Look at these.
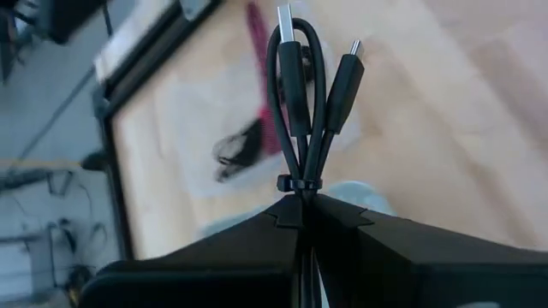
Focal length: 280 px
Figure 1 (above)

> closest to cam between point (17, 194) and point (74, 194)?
Point (74, 194).
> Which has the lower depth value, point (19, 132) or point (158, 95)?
Point (158, 95).
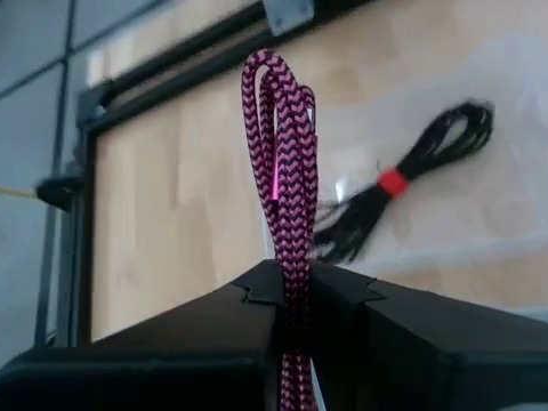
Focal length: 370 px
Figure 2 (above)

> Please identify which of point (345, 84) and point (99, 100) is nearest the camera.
Point (345, 84).
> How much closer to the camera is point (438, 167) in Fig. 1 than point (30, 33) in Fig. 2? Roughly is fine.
85 inches.
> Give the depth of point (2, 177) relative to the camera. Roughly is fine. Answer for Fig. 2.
Around 77 inches.
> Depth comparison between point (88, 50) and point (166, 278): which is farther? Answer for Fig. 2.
Point (88, 50).
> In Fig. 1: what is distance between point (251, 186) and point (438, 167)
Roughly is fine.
Around 8 inches.
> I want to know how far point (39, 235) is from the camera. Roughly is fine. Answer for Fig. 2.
Around 66 inches.
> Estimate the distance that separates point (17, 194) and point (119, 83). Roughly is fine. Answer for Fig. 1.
Around 136 inches.
